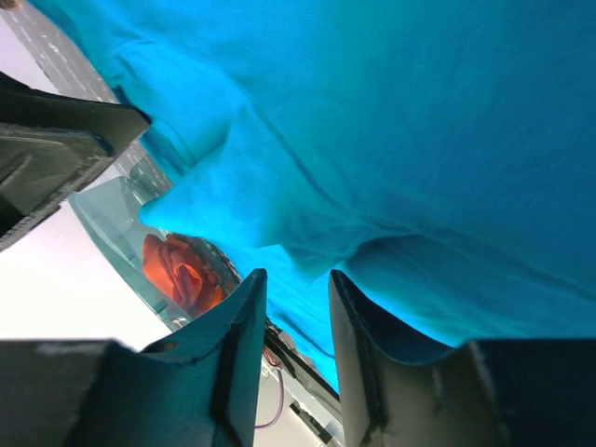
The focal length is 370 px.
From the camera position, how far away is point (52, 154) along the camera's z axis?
168 millimetres

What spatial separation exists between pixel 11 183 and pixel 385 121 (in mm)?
187

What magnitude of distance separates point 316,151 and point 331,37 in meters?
0.025

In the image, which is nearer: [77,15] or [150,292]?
[77,15]

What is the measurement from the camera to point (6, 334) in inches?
25.40

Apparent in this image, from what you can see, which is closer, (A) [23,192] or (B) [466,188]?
(B) [466,188]

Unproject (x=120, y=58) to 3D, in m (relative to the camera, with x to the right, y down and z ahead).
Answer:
(-0.080, -0.075, 0.160)

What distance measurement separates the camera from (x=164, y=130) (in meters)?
0.209

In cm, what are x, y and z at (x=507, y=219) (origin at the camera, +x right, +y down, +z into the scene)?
(3.8, -0.2, 6.7)

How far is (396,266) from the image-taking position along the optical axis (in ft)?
0.380

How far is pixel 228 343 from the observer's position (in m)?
0.075

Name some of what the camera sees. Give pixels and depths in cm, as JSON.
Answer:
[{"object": "cloth", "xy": [392, 140], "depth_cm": 7.4}]

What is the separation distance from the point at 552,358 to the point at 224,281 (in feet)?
1.424

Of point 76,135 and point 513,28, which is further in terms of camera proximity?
point 76,135

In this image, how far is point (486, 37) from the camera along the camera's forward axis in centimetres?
5.1

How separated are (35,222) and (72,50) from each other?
0.182 metres

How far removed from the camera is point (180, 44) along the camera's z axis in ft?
0.387

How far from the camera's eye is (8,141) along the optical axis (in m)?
0.164
